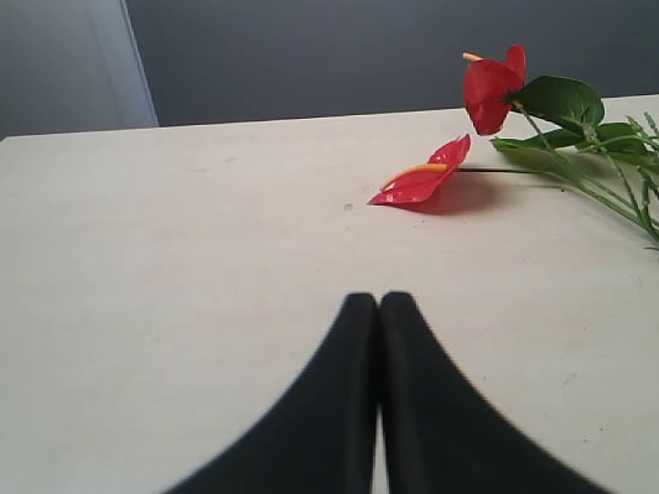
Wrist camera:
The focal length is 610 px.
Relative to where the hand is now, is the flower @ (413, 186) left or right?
right

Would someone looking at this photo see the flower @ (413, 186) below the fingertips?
no

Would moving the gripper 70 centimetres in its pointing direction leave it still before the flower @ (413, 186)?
no

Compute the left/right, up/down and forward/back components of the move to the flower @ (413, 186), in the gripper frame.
right 3.5 centimetres, then down 12.2 centimetres, then forward 39.2 centimetres

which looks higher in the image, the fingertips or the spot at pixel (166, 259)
the spot at pixel (166, 259)

